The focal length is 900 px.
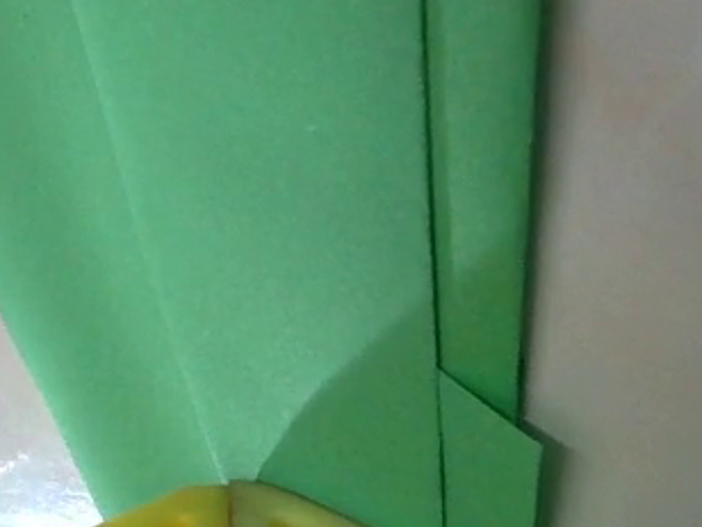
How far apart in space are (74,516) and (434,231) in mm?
84

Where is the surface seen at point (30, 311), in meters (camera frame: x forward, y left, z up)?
(0.113, 0.042, -0.006)

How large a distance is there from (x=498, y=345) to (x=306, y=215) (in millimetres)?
18

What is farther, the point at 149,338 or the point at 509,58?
the point at 149,338

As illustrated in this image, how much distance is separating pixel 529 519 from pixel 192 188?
3.9 centimetres

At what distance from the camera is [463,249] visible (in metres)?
0.066

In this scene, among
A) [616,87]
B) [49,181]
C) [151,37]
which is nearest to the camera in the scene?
[616,87]

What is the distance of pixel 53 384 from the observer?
11.4 cm

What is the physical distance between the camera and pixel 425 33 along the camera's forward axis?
6.2 cm

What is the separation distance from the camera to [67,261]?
0.103m

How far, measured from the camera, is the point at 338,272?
2.88 inches

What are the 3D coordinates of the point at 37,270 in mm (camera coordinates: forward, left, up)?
(108, 39, -1)

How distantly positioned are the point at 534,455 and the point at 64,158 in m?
0.059

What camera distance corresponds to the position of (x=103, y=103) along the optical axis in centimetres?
8.7

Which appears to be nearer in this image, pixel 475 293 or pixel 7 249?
pixel 475 293

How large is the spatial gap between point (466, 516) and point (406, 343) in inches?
0.59

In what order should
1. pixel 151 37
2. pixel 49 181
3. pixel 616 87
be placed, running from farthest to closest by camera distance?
pixel 49 181
pixel 151 37
pixel 616 87

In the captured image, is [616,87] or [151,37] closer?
[616,87]

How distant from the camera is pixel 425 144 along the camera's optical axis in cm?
6.4

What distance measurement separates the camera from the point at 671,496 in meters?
0.063

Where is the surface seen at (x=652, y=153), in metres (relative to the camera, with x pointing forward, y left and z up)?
(0.057, -0.018, 0.007)

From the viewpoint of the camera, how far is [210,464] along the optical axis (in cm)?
9.6
